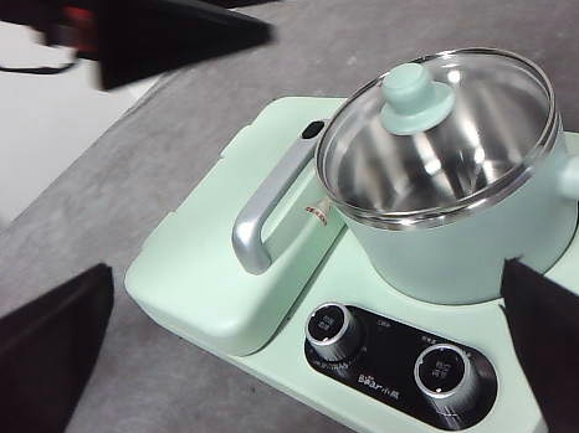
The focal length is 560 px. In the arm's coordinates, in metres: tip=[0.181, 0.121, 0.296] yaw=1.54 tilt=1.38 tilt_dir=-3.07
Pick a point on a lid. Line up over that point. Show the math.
Lid: at (441, 135)
Going straight down, the gripper lands: below the picture
Error right in the picture: about 0.031 m
Error up in the picture: about 0.198 m
Picture right, in the arm's axes = (cos(yaw), sin(yaw)) = (cos(1.54), sin(1.54)) = (0.031, 1.000)
Picture up, in the arm's axes = (-sin(yaw), cos(yaw)) = (-1.000, 0.031)
Move = error right * picture right + error up * picture up = 0.031 * (0.031, 1.000) + 0.198 * (-1.000, 0.031) = (-0.197, 0.037) m
Goal = tip + move = (0.181, 0.121) + (-0.197, 0.037) = (-0.016, 0.158) m
Length of the move = sqrt((-0.197)^2 + 0.037^2) = 0.200 m
Lined up already (within 0.02 m)? 0.200 >= 0.02, so no
